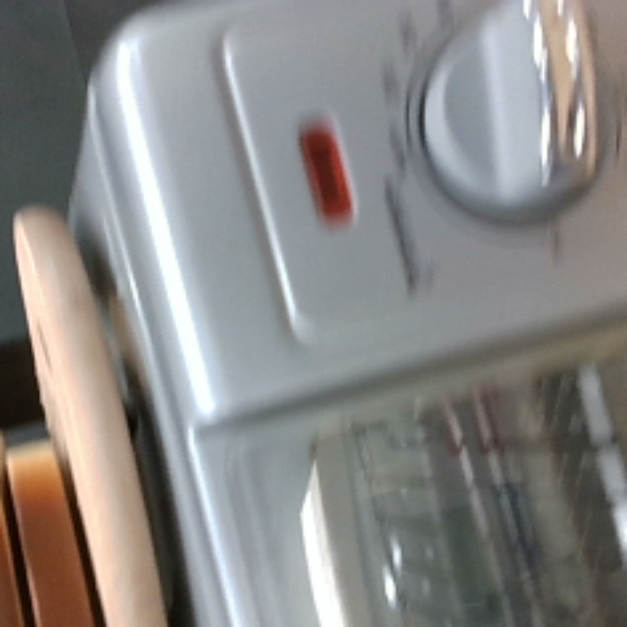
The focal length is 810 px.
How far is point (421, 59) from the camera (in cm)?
15.9
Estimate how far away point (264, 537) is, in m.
0.159
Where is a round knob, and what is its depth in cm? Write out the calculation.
Location: (508, 102)
Edge pixels: (423, 110), (596, 110)
Size in pixels = 596 - 423 = 173 px
True size ≈ 3.2 cm
Depth = focal length · true size / size in pixels = 810 · 3.2 / 173 = 15.0 cm
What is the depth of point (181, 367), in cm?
16.0
